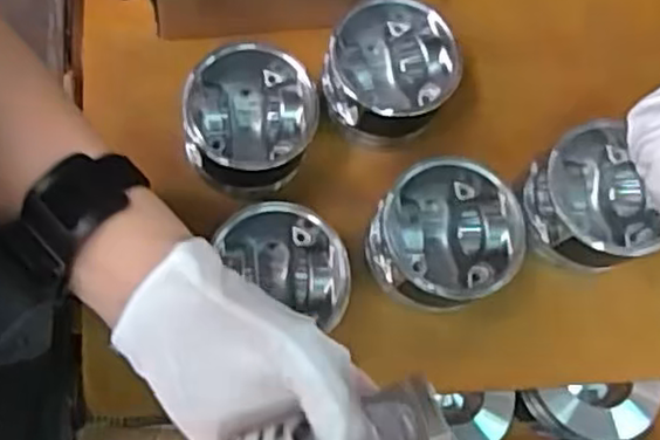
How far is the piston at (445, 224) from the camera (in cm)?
66.4
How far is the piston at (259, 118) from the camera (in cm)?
68.7
